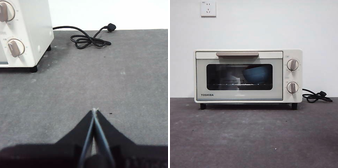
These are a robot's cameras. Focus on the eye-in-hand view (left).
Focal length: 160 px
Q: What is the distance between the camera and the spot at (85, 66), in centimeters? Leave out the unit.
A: 44.4
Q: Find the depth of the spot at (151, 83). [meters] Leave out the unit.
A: 0.360
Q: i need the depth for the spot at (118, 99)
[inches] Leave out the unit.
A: 12.6
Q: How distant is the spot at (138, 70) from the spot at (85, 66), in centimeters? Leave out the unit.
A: 14.4
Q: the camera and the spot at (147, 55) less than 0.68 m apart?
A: yes
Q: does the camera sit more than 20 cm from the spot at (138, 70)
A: yes
